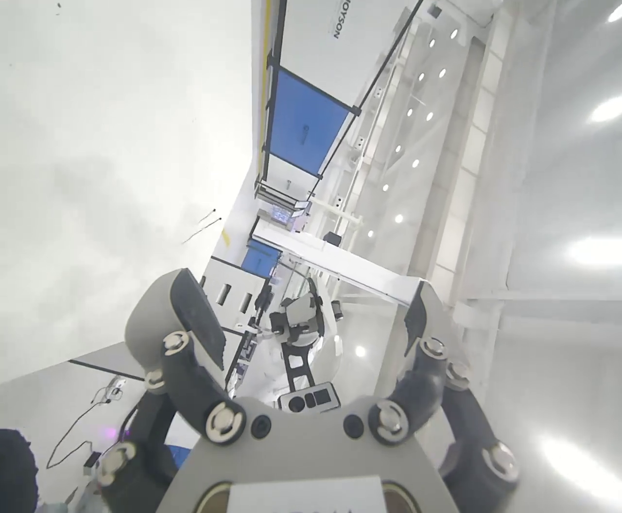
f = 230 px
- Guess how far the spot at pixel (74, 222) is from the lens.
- Depth: 0.20m.
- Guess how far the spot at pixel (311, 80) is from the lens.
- Depth: 2.08m.
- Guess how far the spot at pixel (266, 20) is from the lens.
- Depth: 1.75m.
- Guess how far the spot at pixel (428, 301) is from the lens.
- Depth: 0.10m.
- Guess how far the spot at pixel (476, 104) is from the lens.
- Depth: 3.55m.
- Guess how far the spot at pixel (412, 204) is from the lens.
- Depth: 4.18m.
